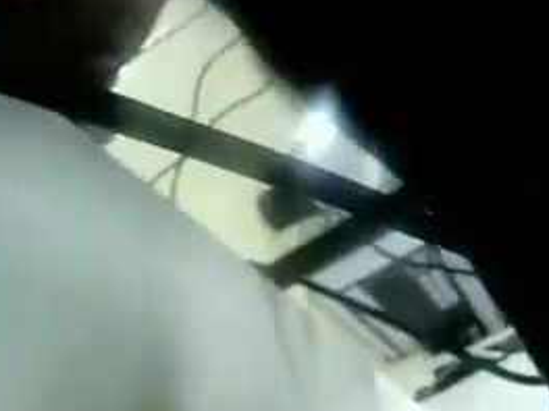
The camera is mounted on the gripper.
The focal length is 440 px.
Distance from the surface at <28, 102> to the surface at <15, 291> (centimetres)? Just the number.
7.8

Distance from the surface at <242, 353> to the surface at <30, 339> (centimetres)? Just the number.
8.7

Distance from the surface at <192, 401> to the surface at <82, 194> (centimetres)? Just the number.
7.7

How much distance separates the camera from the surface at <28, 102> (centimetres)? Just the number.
14.0

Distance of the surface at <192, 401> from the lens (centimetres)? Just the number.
12.5

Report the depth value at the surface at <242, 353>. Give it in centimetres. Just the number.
16.0

